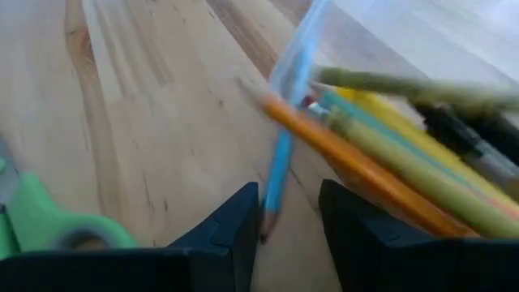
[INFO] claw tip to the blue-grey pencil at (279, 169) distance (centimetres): 1.2
